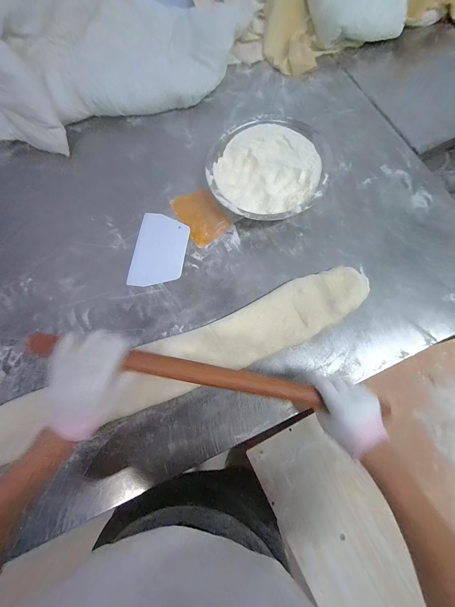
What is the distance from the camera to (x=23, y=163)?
0.721 meters

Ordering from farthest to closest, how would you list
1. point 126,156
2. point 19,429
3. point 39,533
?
point 126,156, point 19,429, point 39,533

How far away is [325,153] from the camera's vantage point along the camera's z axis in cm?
58.3

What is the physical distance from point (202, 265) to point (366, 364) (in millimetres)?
411

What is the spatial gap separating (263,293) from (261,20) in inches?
34.89

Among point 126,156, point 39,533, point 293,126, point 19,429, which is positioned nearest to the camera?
point 39,533

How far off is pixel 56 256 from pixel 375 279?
0.769m

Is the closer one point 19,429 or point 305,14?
point 19,429

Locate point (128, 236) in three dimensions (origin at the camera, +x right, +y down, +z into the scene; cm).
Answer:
(-25.0, -16.8, 62.8)

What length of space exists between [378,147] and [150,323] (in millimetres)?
746

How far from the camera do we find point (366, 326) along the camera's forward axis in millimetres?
530

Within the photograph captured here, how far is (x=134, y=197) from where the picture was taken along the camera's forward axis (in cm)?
65.7

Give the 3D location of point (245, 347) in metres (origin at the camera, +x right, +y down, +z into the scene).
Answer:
(0.037, 0.092, 0.519)

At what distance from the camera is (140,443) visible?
497 mm

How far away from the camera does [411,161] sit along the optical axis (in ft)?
2.135

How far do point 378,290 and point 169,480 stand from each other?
58.7 cm

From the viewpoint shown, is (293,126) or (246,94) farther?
(246,94)

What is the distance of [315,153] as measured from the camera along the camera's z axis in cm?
59.1

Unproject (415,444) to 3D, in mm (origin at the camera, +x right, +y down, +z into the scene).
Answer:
(401, 301, 533)

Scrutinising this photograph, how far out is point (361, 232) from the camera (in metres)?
0.593

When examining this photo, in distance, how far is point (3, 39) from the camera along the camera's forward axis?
61.8 centimetres

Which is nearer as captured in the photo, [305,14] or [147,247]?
[147,247]

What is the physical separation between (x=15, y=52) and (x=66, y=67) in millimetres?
109
